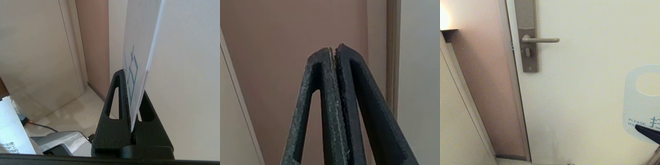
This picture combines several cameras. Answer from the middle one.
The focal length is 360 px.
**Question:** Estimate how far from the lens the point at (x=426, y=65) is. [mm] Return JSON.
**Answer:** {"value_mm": 661}

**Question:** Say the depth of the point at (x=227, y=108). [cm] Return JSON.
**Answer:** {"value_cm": 58.3}

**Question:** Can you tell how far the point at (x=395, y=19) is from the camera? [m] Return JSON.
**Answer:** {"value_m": 0.613}

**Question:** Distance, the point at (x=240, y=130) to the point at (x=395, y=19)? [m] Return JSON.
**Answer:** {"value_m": 0.335}

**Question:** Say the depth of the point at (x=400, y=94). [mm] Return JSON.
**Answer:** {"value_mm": 703}

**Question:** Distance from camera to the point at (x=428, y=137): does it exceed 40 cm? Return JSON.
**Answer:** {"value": true}

